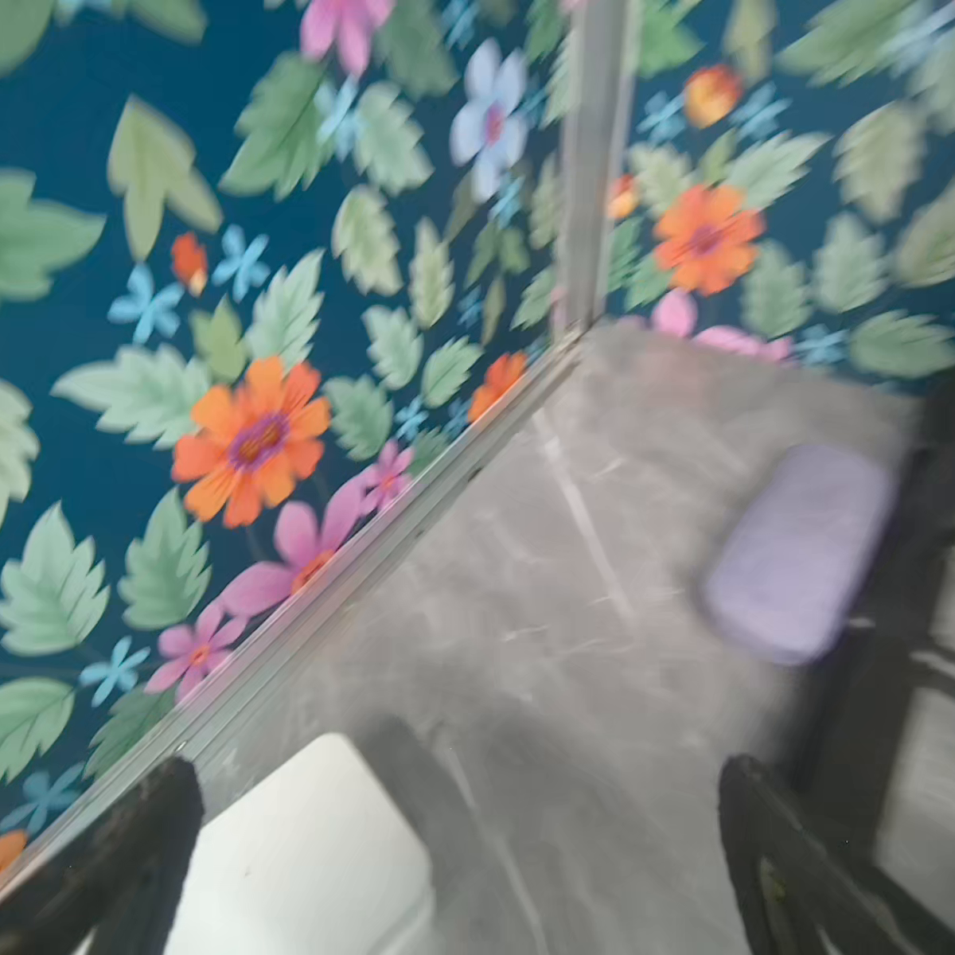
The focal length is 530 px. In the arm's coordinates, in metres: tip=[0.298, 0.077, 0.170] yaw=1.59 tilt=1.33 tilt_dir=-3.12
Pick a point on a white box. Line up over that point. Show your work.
White box: at (306, 853)
Spot straight below the gripper: below the image
Gap right in the image ≈ -0.059 m
Gap up in the image ≈ 0.021 m
Image right, in the arm's axes = (cos(yaw), sin(yaw)) = (cos(1.59), sin(1.59)) = (-0.019, 1.000)
Image up, in the arm's axes = (-sin(yaw), cos(yaw)) = (-1.000, -0.019)
Move = gap right · image right + gap up · image up = -0.059 · (-0.019, 1.000) + 0.021 · (-1.000, -0.019) = (-0.020, -0.059) m
Goal = tip + move = (0.298, 0.077) + (-0.020, -0.059) = (0.278, 0.018) m
Distance to move = √((-0.020)² + (-0.059)²) = 0.062 m
Lined up to begin with (within 0.02 m)? 0.062 ≥ 0.02, so no
